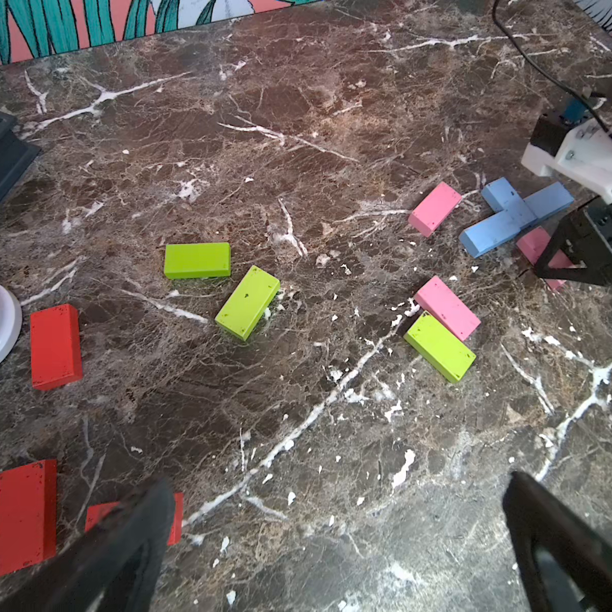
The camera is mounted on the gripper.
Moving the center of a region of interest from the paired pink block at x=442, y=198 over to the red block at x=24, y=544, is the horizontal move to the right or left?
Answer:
Left.
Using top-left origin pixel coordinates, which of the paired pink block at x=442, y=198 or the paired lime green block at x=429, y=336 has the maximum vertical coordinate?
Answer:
The paired lime green block.
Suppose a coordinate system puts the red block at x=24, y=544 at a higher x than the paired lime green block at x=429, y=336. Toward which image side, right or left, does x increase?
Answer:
Left.
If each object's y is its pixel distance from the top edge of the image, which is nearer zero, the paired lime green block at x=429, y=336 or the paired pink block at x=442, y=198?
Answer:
The paired pink block.
